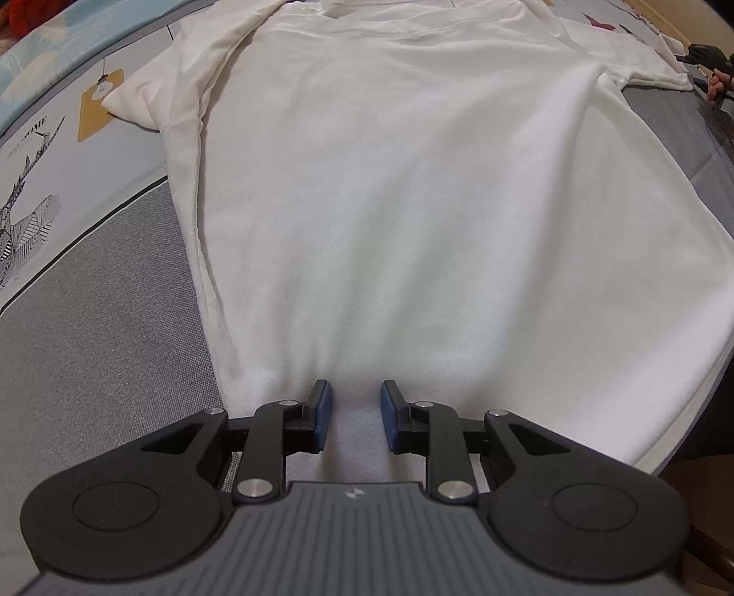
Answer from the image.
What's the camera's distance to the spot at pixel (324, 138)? 198 mm
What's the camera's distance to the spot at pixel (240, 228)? 182 mm
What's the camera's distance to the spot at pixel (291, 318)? 168 mm
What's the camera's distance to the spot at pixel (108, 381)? 157 mm
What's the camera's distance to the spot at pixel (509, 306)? 168 mm
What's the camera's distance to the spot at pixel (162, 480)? 57 mm
